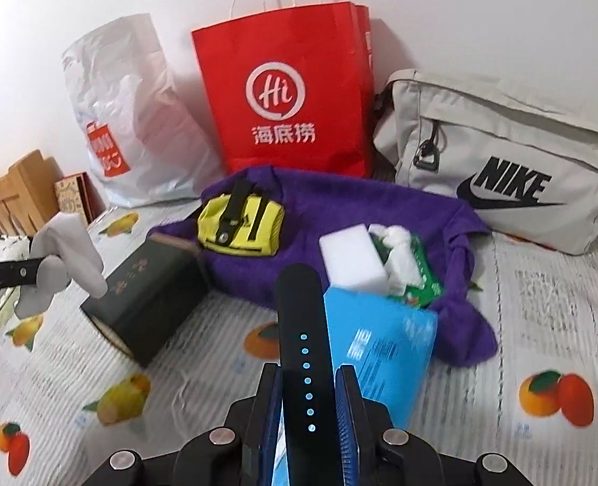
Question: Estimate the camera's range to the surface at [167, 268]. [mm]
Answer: 294

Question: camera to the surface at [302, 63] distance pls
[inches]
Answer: 15.2

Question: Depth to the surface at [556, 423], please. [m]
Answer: 0.171

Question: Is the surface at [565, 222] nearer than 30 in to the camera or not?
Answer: yes

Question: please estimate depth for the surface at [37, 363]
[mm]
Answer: 292

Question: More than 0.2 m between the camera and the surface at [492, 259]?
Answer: yes

